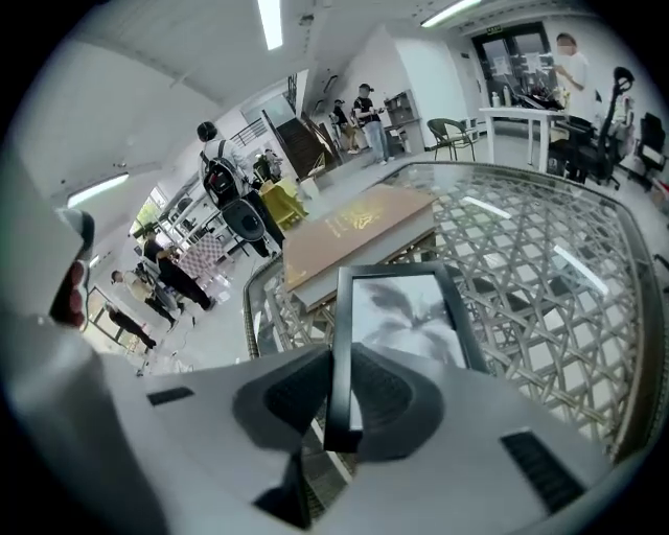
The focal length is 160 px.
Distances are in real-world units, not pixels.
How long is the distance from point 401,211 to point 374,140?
3586 mm

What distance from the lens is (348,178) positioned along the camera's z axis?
3205mm

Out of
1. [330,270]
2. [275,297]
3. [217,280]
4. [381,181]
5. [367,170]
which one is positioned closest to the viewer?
[330,270]

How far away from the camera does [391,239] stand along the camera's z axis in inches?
7.30

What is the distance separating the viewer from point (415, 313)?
0.116 meters

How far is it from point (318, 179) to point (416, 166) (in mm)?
3325

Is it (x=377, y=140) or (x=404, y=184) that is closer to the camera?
(x=404, y=184)

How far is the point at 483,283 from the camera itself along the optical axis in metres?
0.133

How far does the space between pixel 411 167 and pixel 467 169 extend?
0.172 meters

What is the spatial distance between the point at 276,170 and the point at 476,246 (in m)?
4.451

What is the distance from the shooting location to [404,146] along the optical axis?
107.60 inches

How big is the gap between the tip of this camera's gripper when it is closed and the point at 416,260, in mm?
148

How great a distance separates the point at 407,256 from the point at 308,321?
0.158m

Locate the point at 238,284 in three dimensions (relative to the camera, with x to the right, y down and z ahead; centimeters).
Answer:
(-142.2, 28.7, 194.8)

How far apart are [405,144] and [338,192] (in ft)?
5.880

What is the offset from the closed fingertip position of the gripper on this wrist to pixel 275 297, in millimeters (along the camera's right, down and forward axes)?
(-110, 6, 158)

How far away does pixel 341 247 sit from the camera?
18.2 centimetres

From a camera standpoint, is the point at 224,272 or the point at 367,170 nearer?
the point at 224,272

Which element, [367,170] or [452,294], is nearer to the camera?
[452,294]

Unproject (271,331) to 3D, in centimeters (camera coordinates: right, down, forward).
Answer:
(-10.4, 10.1, 21.3)

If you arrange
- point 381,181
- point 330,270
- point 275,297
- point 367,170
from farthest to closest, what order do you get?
1. point 367,170
2. point 381,181
3. point 275,297
4. point 330,270

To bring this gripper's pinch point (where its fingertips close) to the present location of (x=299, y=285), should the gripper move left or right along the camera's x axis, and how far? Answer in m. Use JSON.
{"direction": "left", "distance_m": 0.040}

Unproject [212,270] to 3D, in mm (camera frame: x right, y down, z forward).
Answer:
(-2515, 117, 2573)

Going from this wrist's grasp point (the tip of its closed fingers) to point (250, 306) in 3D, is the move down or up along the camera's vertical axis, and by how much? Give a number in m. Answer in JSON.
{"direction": "down", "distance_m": 0.029}

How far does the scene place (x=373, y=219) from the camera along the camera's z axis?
19.3cm

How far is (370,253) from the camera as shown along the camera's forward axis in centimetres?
18.5

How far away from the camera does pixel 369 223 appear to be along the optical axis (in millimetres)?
192
